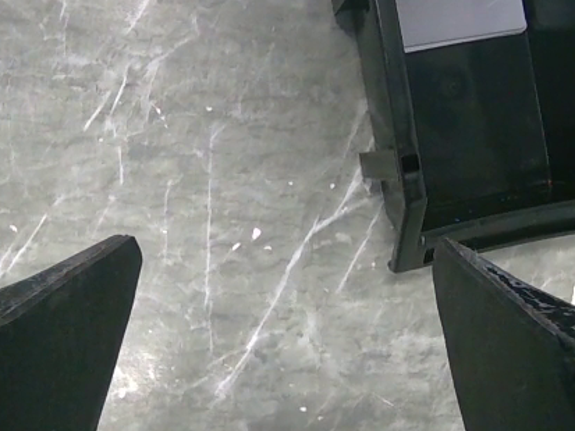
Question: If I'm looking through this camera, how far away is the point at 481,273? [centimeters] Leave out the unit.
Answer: 11.9

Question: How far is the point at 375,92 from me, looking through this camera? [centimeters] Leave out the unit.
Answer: 27.7

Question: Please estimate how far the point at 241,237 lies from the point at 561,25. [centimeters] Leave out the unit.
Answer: 20.1

